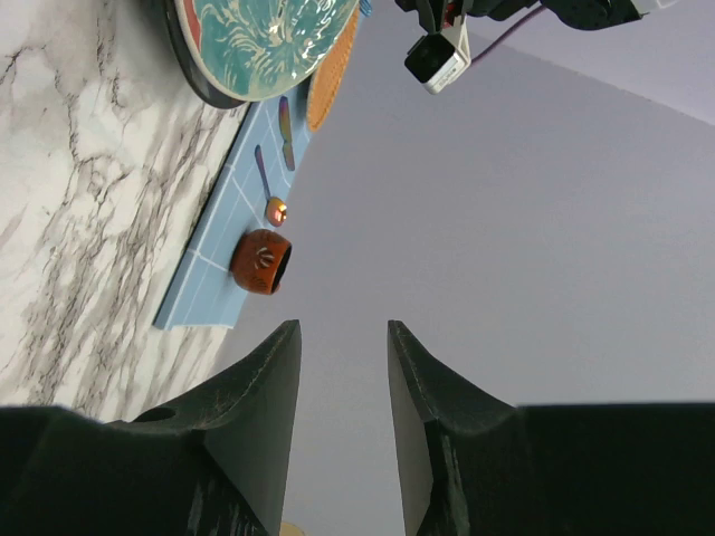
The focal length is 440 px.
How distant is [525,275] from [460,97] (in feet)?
1.10

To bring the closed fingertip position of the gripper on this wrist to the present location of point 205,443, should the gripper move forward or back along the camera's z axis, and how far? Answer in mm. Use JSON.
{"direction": "back", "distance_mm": 89}

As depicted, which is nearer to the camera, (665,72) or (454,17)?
(454,17)

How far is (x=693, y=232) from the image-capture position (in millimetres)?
761

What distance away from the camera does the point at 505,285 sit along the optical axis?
738 millimetres

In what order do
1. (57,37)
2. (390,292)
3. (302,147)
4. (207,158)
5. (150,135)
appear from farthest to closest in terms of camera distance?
1. (390,292)
2. (302,147)
3. (207,158)
4. (150,135)
5. (57,37)

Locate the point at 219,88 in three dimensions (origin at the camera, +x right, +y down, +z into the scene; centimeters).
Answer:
(-7.9, -10.2, 24.5)

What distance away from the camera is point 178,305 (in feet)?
1.33

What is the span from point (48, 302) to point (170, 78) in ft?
0.46

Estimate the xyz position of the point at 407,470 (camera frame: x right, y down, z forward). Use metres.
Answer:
(0.009, 0.040, 0.087)

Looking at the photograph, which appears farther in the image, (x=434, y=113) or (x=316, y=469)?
(x=434, y=113)

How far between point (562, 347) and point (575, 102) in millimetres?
442

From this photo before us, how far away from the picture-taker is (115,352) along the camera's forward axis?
32.2cm

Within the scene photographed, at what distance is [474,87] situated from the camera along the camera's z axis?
78.4cm

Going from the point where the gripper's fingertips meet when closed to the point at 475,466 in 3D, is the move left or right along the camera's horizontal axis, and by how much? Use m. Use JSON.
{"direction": "right", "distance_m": 0.018}

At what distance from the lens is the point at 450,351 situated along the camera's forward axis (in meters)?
0.72

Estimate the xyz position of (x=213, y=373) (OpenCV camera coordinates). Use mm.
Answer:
(-234, 165, 698)

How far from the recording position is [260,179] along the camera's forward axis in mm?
528

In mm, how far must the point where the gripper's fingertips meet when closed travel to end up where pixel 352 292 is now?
578

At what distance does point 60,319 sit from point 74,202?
7.1cm

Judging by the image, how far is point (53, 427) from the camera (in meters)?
0.04

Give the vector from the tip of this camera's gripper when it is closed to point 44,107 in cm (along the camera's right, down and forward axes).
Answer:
(-12.1, -8.5, 2.5)

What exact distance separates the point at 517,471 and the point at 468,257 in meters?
0.73

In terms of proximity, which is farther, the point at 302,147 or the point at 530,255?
the point at 530,255

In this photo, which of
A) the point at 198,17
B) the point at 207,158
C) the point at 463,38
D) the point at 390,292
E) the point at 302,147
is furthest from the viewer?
the point at 390,292

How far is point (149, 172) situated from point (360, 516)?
62.1 cm

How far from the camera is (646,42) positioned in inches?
27.14
